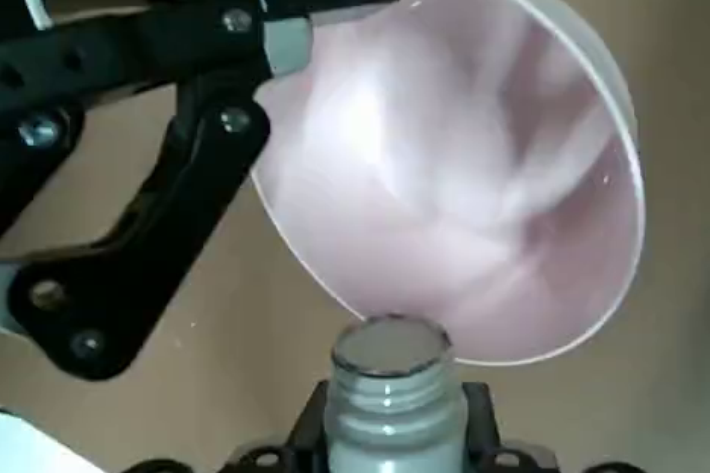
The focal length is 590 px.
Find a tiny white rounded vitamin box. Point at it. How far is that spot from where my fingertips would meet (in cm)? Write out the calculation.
Where the fingertips would meet: at (405, 411), depth: about 15.6 cm
Tiny white rounded vitamin box: at (390, 434), depth: about 11.9 cm
Forward = object depth - fingertip depth = 11.9 - 15.6 = -3.7 cm
Right of the fingertips: about -0.1 cm
Down from the fingertips: about -0.7 cm
Total distance = sqrt(forward^2 + right^2 + down^2) = sqrt((-3.7)^2 + (-0.1)^2 + (-0.7)^2) = 3.8 cm
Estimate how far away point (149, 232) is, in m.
0.106
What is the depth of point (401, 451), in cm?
11.9
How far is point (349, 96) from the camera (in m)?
0.195
